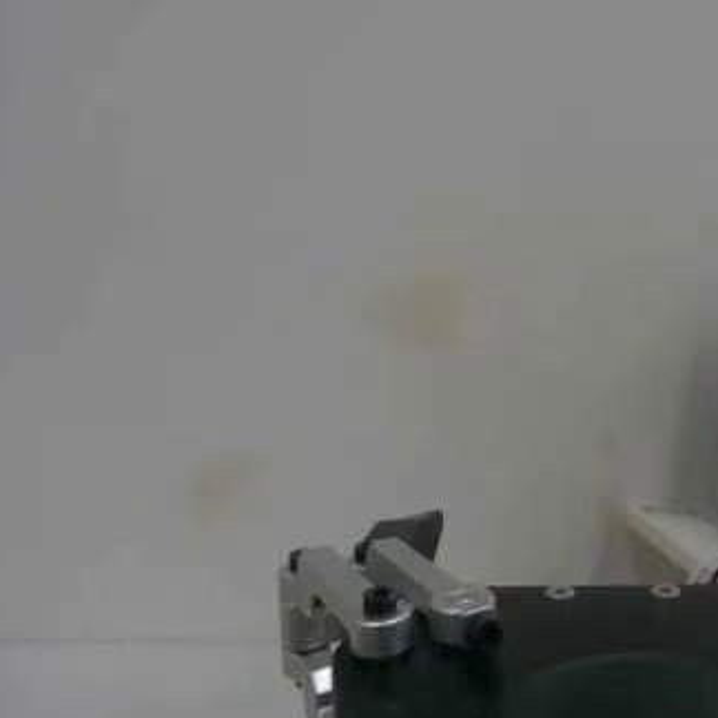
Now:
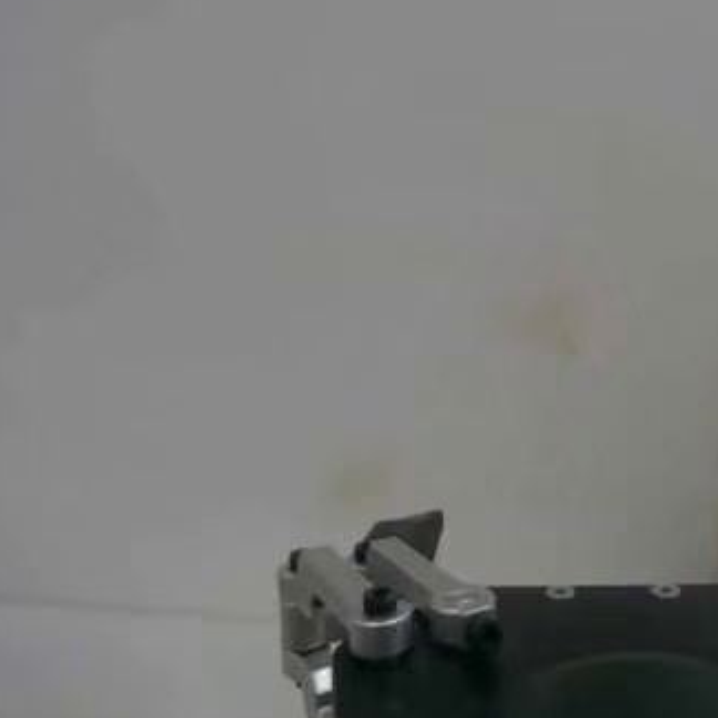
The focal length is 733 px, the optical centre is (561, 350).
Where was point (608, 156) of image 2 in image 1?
[478, 141]
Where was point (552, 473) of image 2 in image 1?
[429, 469]
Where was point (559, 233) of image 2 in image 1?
[428, 221]
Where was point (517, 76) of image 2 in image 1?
[379, 56]
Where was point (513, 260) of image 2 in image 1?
[380, 249]
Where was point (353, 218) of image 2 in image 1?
[202, 206]
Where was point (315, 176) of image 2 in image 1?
[158, 160]
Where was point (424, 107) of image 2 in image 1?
[278, 87]
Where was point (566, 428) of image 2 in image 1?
[442, 423]
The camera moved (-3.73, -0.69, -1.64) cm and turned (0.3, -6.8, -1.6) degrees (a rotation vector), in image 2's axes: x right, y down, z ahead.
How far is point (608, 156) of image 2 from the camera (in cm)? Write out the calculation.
Match in image 1: (478, 141)
Lens distortion: small
Without the rotation = (478, 141) rotated by (-0.3, 6.8, 1.6) degrees = (571, 145)
Parallax in x = 571 − 608 = -37 px
Pixels from centre = 571 − 561 = 10 px
Depth = (focal length × move right − pixels from centre × move ahead) / parallax = (733 × (-3.73) − 10 × (-1.64)) / (-37) = (-2734.09 − (-16.4)) / (-37) = -2717.69 / (-37) = 73.5 cm
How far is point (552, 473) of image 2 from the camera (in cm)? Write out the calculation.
Match in image 1: (429, 469)
Lens distortion: small
Without the rotation = (429, 469) rotated by (-0.3, 6.8, 1.6) degrees = (514, 469)
Parallax in x = 514 − 552 = -38 px
Pixels from centre = 514 − 561 = -47 px
Depth = (focal length × move right − pixels from centre × move ahead) / parallax = (733 × (-3.73) − (-47) × (-1.64)) / (-38) = (-2734.09 − 77.08) / (-38) = -2811.17 / (-38) = 74.0 cm
